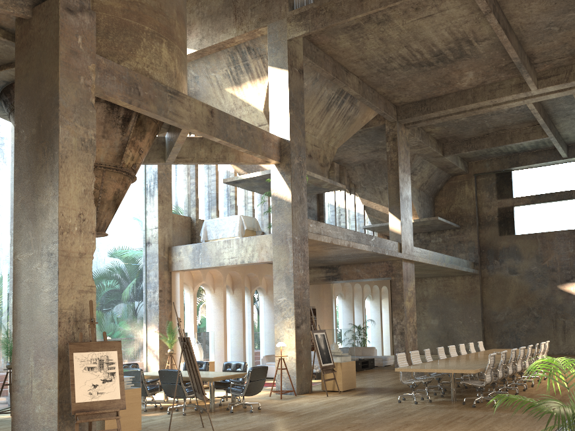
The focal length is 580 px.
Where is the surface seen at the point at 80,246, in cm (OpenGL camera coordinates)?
(-295, -45, -833)

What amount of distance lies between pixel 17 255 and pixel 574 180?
53346 millimetres

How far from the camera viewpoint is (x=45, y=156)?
332 inches

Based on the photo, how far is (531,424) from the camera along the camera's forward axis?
8.97 metres

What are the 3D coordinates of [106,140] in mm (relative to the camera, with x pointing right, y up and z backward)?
(-3498, 1436, -11503)

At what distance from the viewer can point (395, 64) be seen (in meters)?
17.9

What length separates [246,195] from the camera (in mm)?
20736

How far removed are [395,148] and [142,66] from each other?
11782 mm

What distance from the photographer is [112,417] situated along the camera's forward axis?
7421mm

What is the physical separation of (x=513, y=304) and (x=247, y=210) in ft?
46.7

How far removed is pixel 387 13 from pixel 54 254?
34.9 ft

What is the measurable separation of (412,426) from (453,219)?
20.9 m

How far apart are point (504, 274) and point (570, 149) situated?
20.7ft

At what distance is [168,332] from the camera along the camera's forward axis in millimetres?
15843

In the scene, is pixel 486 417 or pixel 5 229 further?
pixel 5 229

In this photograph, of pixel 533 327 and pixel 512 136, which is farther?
pixel 533 327

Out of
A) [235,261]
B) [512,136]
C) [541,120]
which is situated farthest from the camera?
[512,136]

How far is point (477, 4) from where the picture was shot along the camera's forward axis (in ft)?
48.5

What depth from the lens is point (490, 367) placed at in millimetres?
11116

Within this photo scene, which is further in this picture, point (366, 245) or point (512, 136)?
point (512, 136)

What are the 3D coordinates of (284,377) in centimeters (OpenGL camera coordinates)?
(-7, -392, -1369)

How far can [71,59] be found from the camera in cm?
870

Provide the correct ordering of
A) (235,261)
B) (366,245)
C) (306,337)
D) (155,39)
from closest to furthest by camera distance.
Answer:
(155,39), (306,337), (235,261), (366,245)
